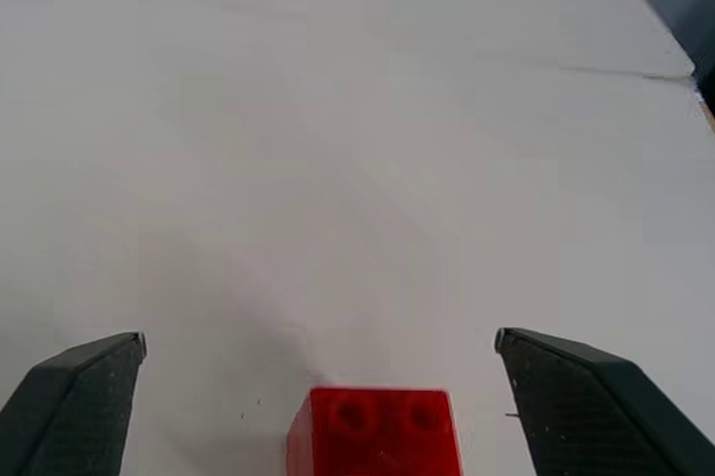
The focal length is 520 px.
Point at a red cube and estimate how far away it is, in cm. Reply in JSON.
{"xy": [384, 468], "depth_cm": 10.4}
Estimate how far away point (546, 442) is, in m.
0.09
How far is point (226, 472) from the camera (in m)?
0.13
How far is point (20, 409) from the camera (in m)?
0.07
